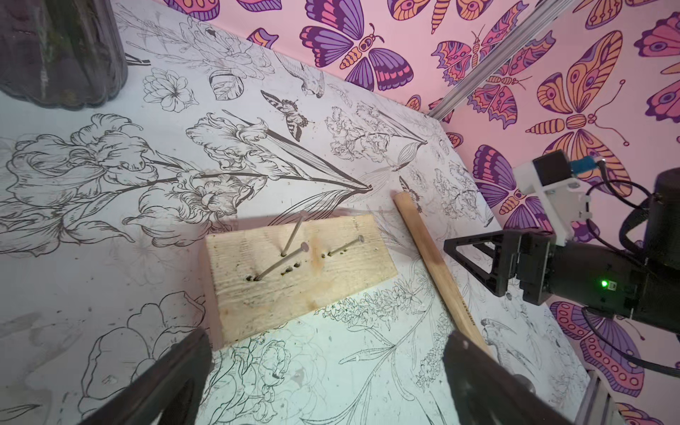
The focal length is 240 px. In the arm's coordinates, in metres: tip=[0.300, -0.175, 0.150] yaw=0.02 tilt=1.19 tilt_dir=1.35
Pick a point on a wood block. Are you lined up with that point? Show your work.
Wood block: pixel (253, 306)
Spot straight below the gripper: (236, 372)
Error right in the picture ≈ -0.006 m (measured in the arm's xy plane; from this camera angle, the point appears right of the landing spot)
Error up in the picture ≈ 0.038 m
Picture right, in the arm's axes = (cos(yaw), sin(yaw)) = (cos(0.02), sin(0.02)) = (1.000, 0.020)
Picture up, in the arm's axes = (-sin(yaw), cos(yaw)) = (-0.020, 1.000)
Move = error right × picture right + error up × picture up = -0.006 × (1.000, 0.020) + 0.038 × (-0.020, 1.000) = (-0.007, 0.038) m
Goal = tip + move = (0.300, -0.175) + (-0.007, 0.038) = (0.293, -0.137) m
Length of the move = √((-0.007)² + 0.038²) = 0.039 m
Lined up (within 0.02 m)? 0.039 ≥ 0.02, so no
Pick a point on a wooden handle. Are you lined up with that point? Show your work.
Wooden handle: pixel (433, 260)
Spot straight below the gripper: (236, 372)
Error right in the picture ≈ 0.269 m
Error up in the picture ≈ 0.151 m
Picture right, in the arm's axes = (cos(yaw), sin(yaw)) = (cos(0.02), sin(0.02)) = (1.000, 0.020)
Picture up, in the arm's axes = (-sin(yaw), cos(yaw)) = (-0.020, 1.000)
Move = error right × picture right + error up × picture up = 0.269 × (1.000, 0.020) + 0.151 × (-0.020, 1.000) = (0.266, 0.156) m
Goal = tip + move = (0.300, -0.175) + (0.266, 0.156) = (0.566, -0.019) m
Length of the move = √(0.266² + 0.156²) = 0.308 m
Lined up (within 0.02 m)? 0.308 ≥ 0.02, so no
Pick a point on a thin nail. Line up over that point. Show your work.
Thin nail: pixel (303, 245)
Spot straight below the gripper: (236, 372)
Error right in the picture ≈ 0.030 m
Error up in the picture ≈ 0.096 m
Picture right, in the arm's axes = (cos(yaw), sin(yaw)) = (cos(0.02), sin(0.02)) = (1.000, 0.020)
Picture up, in the arm's axes = (-sin(yaw), cos(yaw)) = (-0.020, 1.000)
Move = error right × picture right + error up × picture up = 0.030 × (1.000, 0.020) + 0.096 × (-0.020, 1.000) = (0.028, 0.097) m
Goal = tip + move = (0.300, -0.175) + (0.028, 0.097) = (0.328, -0.078) m
Length of the move = √(0.028² + 0.097²) = 0.101 m
Lined up to begin with (within 0.02 m)? 0.101 ≥ 0.02, so no
